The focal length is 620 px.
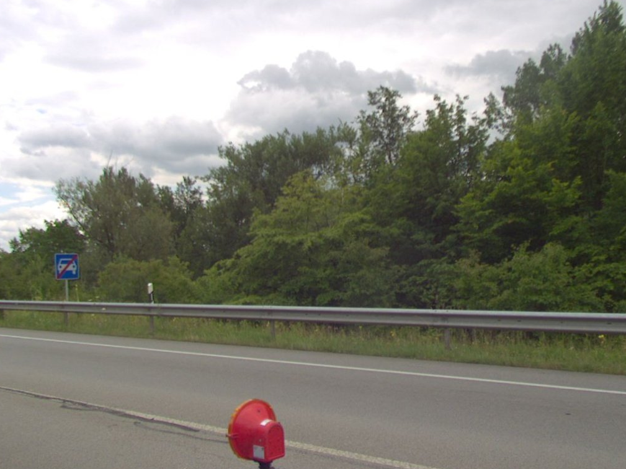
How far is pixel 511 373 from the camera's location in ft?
29.2

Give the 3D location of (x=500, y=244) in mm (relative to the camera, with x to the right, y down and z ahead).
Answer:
(4837, 253, 16070)

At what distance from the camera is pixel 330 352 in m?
11.5

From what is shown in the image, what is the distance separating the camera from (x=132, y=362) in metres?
10.8

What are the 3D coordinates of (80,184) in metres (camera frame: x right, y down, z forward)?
(-17.01, -3.49, 45.18)

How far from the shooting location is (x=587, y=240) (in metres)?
15.4

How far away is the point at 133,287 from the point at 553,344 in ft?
49.0

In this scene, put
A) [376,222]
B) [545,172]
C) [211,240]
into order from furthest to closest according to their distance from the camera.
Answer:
1. [211,240]
2. [376,222]
3. [545,172]

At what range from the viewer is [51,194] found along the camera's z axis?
46771 millimetres

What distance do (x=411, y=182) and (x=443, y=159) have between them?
43.9 inches

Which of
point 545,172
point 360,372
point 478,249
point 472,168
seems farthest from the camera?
point 472,168

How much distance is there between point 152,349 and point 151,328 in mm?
2976

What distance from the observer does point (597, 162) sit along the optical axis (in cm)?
1777

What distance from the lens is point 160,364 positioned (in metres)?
10.4

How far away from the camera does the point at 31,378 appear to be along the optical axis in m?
9.30

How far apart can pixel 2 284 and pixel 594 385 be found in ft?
90.6

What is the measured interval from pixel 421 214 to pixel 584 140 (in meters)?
5.39

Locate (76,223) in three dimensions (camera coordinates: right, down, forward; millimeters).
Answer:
(-18425, -804, 47957)

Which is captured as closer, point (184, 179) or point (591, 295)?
point (591, 295)

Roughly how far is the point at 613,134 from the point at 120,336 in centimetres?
1392

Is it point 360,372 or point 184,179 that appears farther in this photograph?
point 184,179

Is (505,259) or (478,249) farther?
(478,249)

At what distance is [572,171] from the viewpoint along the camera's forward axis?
17083mm
